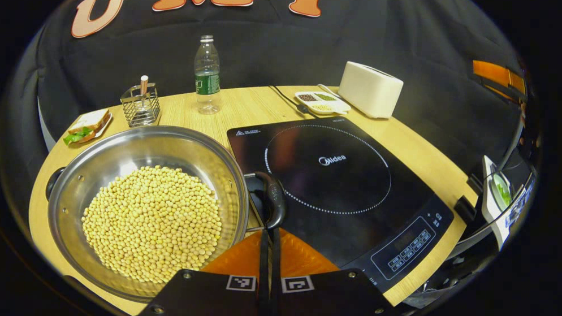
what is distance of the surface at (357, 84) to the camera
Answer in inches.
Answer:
The depth is 19.5 in.
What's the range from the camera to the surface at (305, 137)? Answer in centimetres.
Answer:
About 29.5 cm.
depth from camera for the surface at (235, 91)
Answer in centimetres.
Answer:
Looks like 57.8 cm.
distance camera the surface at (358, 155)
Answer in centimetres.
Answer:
Its depth is about 27.7 cm.
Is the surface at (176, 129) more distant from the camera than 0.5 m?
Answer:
No.
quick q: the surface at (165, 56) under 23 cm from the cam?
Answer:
No.
